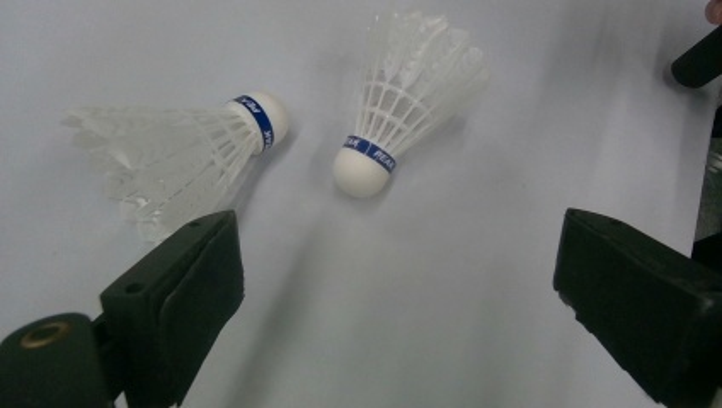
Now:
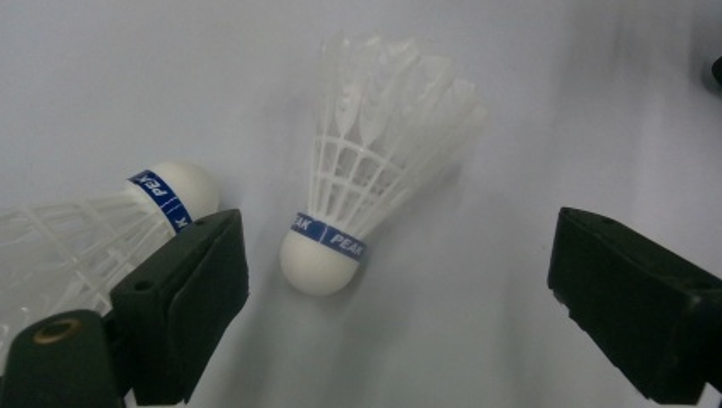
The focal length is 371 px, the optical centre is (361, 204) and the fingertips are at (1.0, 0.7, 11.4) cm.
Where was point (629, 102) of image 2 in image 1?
[602, 87]
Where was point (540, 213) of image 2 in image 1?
[525, 163]
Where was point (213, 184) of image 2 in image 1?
[286, 113]
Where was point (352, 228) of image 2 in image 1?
[388, 148]
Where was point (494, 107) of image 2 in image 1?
[496, 76]
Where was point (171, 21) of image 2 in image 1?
out of view
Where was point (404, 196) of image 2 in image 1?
[427, 129]
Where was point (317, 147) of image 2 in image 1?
[367, 89]
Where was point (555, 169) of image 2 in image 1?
[539, 131]
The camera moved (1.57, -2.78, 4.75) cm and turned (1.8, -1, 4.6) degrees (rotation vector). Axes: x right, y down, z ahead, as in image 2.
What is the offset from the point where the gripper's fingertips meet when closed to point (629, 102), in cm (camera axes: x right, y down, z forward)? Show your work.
In image 1: (602, 87)
Lens distortion: small
With the camera's turn undone = (602, 87) rotated by (-1.8, 1, -4.6) degrees = (599, 79)
Shift in x = 599 − 629 = -30 px
Pixels from centre = 599 − 361 = 238 px
Depth = (focal length × move right − pixels from centre × move ahead) / shift = (371 × 1.57 − 238 × 4.75) / (-30) = (582.47 − 1130.5) / (-30) = -548.03 / (-30) = 18.3 cm
Right of the camera ≈ 13.4 cm
Down from the camera ≈ -5.1 cm
From the fingertips = (right, down, depth) − fingertips = (13.4, -5.1, 18.3) − (1.0, 0.7, 11.4) = (12.4, -5.8, 6.9) cm
Would the fingertips close on that exact spot? no
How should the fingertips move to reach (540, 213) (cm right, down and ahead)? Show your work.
In image 1: (525, 163)
Lens distortion: small
With the camera's turn undone = (525, 163) rotated by (-1.8, 1, -4.6) degrees = (529, 161)
Shift in y = 161 − 213 = -52 px
Pixels from centre = 161 − 204 = -43 px
Depth = (focal length × move down − pixels from centre × move ahead) / shift = (371 × (-2.78) − (-43) × 4.75) / (-52) = (-1031.38 − (-204.25)) / (-52) = -827.13 / (-52) = 15.9 cm
Right of the camera = (x − centre x) × depth / focal length = (540 − 361) × 15.9 / 371 = 7.7 cm
Down from the camera = (y − centre y) × depth / focal length = (213 − 204) × 15.9 / 371 = 0.4 cm
From the fingertips = (right, down, depth) − fingertips = (7.7, 0.4, 15.9) − (1.0, 0.7, 11.4) = (6.7, -0.3, 4.5) cm
Would the fingertips close on that exact spot? no
